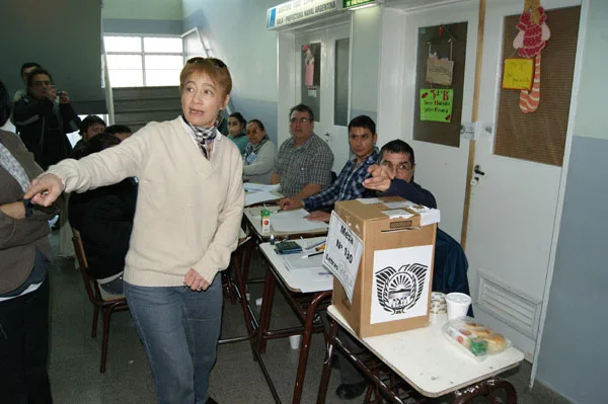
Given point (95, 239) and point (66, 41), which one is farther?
point (66, 41)

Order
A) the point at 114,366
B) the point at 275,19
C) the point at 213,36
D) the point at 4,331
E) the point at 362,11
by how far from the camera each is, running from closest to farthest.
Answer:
the point at 4,331, the point at 114,366, the point at 362,11, the point at 275,19, the point at 213,36

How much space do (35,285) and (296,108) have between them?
246 cm

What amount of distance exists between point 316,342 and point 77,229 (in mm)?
1559

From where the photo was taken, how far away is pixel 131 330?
3.08 m

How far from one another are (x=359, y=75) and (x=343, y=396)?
99.8 inches

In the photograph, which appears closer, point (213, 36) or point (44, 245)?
point (44, 245)

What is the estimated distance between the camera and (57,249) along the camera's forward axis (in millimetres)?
4477

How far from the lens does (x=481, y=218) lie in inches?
112

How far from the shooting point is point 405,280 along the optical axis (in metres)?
1.38

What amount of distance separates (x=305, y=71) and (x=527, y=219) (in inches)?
126

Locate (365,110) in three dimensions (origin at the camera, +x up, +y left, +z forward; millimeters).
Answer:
(749, -503, 3760)

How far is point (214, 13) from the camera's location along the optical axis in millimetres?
7496

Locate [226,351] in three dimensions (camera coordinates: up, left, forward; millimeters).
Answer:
(-918, 475, 2805)

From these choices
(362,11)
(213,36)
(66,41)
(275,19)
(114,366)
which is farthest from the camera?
(213,36)

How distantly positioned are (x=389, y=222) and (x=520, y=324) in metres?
1.72

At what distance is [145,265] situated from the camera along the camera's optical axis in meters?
1.57

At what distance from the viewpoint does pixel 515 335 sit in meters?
2.64

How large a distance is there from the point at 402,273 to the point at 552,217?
1.40m

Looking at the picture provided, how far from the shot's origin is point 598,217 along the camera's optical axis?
203cm

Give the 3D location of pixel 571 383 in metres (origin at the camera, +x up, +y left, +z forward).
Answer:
(-0.89, -1.31, 2.24)

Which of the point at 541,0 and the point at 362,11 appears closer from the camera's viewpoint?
the point at 541,0

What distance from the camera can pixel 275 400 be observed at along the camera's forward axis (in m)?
2.29
